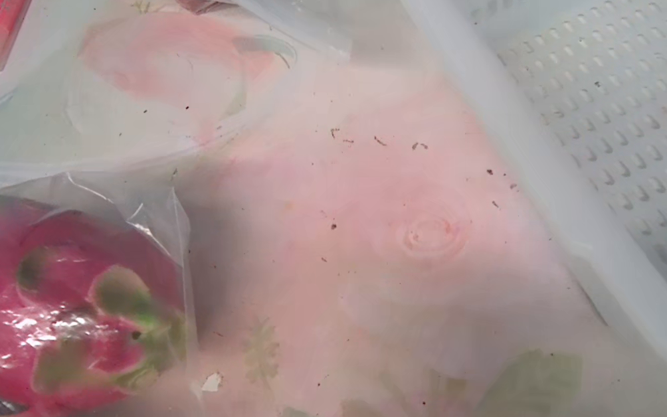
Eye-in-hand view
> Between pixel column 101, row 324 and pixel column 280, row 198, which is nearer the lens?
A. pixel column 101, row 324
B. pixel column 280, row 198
A
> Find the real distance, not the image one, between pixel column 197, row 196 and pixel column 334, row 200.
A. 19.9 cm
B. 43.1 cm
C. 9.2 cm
C
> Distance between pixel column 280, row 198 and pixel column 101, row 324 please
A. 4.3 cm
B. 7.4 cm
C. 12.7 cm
C
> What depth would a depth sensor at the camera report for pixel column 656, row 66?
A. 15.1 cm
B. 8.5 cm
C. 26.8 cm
C
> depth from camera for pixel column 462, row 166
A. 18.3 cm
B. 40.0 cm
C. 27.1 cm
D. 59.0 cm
C
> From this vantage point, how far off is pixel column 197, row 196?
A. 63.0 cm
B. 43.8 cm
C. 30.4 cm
C
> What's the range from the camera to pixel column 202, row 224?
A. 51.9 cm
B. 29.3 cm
B
